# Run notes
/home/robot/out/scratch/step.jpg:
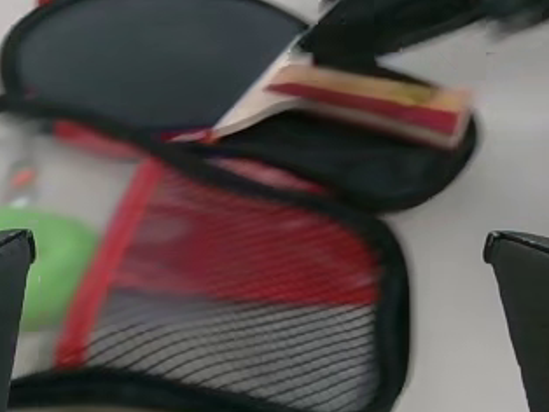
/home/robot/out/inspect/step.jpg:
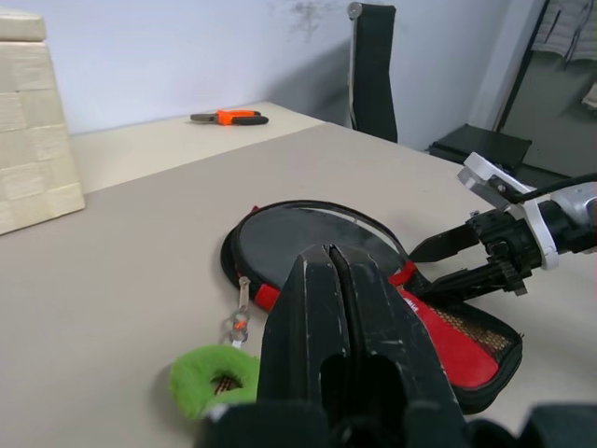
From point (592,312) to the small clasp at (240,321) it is 13.5 inches.
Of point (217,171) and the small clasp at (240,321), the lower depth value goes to the small clasp at (240,321).
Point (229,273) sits 13.2 inches from the camera.
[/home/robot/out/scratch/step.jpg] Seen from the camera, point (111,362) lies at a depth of 8.9 inches.
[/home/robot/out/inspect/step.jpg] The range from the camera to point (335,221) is 16.5 inches.
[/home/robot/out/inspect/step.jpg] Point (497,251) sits 11.6 inches from the camera.
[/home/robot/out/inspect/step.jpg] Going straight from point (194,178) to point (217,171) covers 1.7 inches.
